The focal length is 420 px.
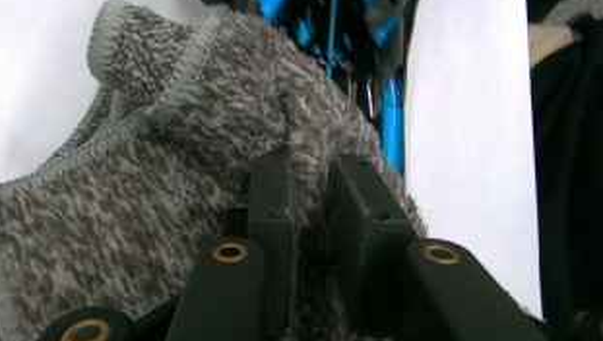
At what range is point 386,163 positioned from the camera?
10.2 cm

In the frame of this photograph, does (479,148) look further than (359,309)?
Yes

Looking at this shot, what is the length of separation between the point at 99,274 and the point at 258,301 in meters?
0.054

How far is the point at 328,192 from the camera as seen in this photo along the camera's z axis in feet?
0.304

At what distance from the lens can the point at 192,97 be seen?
0.302 ft

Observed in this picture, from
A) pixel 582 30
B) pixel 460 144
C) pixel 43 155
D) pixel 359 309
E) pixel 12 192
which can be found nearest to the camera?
pixel 359 309

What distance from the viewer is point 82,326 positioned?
0.056m

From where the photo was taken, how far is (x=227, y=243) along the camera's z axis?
7.0 centimetres

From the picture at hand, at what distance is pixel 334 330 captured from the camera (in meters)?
0.085

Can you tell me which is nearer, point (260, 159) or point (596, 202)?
point (260, 159)

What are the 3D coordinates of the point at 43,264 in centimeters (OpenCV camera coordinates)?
(-6.0, 2.2, 9.4)

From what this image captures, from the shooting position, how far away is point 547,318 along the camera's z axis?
0.257m

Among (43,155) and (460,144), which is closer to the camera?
(43,155)

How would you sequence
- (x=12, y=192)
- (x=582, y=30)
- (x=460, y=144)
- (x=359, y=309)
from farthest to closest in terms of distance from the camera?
(x=582, y=30), (x=460, y=144), (x=12, y=192), (x=359, y=309)

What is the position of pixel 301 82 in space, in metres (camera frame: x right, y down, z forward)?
(0.000, -0.020, 0.095)

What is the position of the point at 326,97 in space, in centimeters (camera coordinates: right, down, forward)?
(0.6, -1.7, 9.6)

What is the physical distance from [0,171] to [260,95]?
10.3 centimetres

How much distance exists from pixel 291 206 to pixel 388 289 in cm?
2.3

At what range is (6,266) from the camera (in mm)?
94

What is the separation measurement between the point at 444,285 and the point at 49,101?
143 mm

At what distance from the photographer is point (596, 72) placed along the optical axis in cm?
29.8

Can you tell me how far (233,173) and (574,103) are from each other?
27.2cm

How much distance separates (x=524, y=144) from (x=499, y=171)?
0.018 metres
